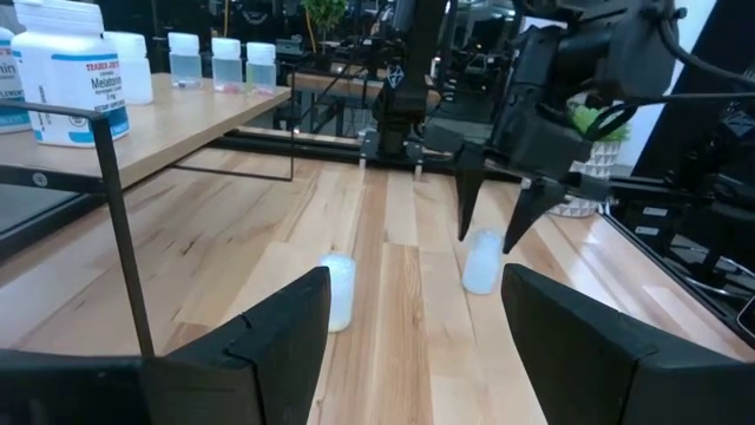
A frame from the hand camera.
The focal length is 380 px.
How far should the end effector advance along its axis to be level with the translucent bottle at <227, 46> (inches)?
Answer:
14.5
From the wrist camera view, how far is the white bottle at <66, 59> from the fingertips (inches)?
Answer:
9.8
How far is it, along the gripper's heading, from the fingertips to the blue label at <79, 135> (inches)?
Answer:
5.5
Distance and direction, both horizontal and vertical, from the gripper's aim to the translucent bottle at <227, 46> (inches)?
Answer:
left by 7.3 / up by 3.5
Shift needed to aim at the blue label at <79, 135>, excluding any forward motion (inches)?
Answer:
left by 7.8 / up by 0.9
